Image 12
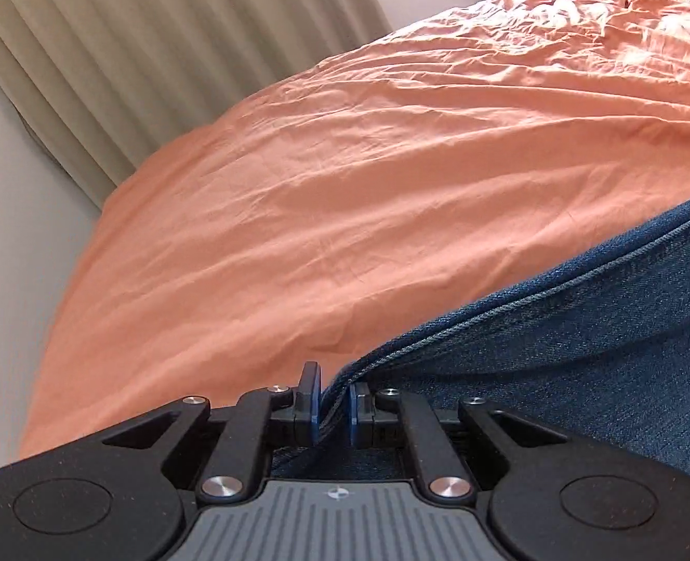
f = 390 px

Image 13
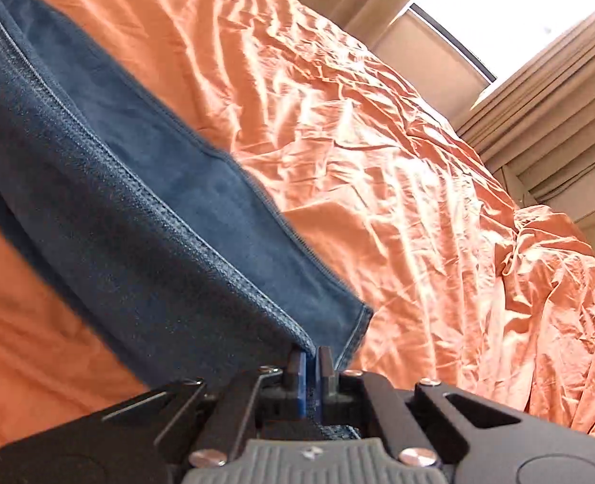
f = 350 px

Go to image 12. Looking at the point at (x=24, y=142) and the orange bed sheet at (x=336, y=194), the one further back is the point at (x=24, y=142).
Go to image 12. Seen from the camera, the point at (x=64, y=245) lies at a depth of 1177 mm.
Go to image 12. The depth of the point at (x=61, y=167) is 1306 mm.
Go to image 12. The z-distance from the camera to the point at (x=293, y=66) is 1353 mm.
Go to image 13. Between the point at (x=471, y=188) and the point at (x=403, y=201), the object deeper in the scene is the point at (x=471, y=188).
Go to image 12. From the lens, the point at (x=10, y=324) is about 806 mm away.
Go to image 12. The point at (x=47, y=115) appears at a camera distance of 1168 mm.
